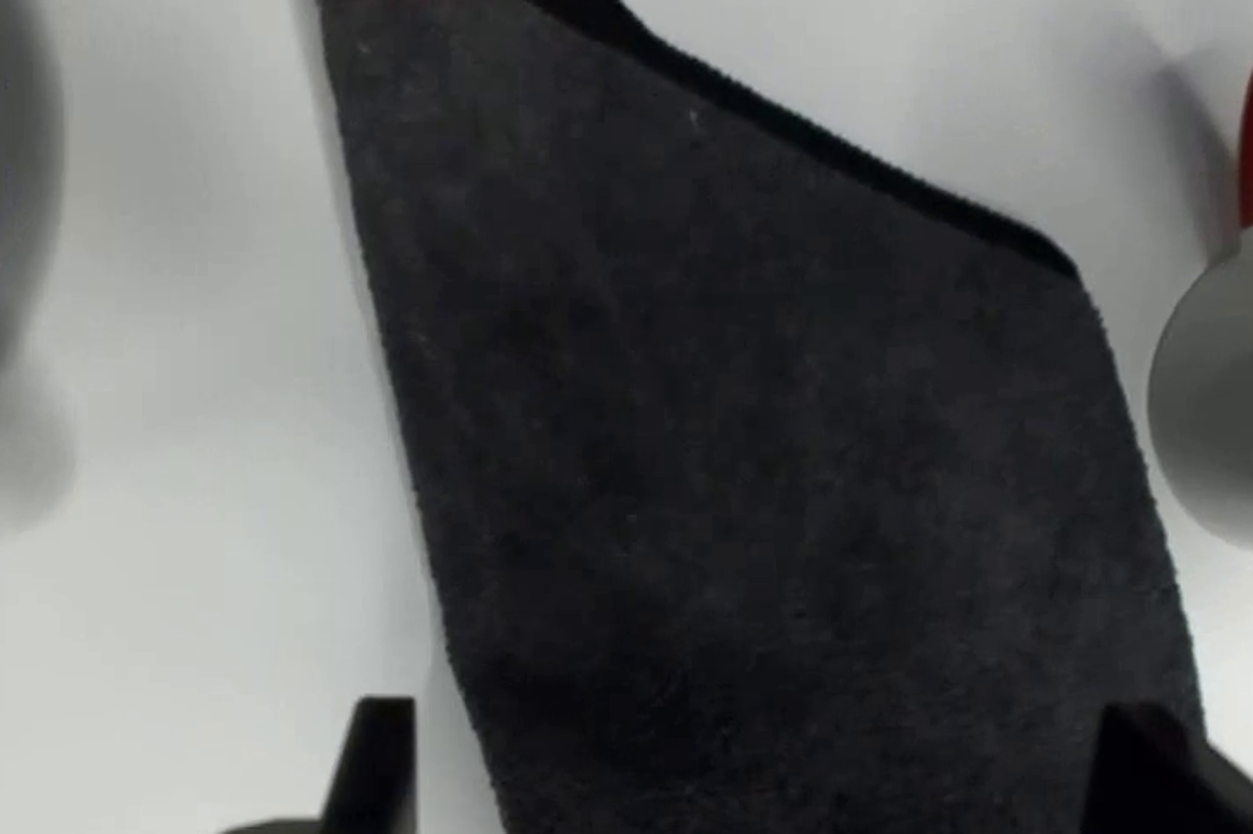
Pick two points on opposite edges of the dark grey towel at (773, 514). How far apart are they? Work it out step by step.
Real size ≈ 14.6 cm
Edge pixels: (438, 587), (1133, 437)
Apparent size = sqrt((1133 - 438)^2 + (587 - 437)^2) = 711 px
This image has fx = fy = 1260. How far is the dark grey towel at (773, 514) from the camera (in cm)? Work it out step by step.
Depth = focal length * real size / apparent size = 1260 * 14.6 / 711 = 25.9 cm
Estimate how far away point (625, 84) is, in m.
0.245
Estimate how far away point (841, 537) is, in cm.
25.9
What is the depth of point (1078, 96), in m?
0.263
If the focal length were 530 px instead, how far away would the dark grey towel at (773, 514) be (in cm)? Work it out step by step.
Depth = focal length * real size / apparent size = 530 * 14.6 / 711 = 10.9 cm
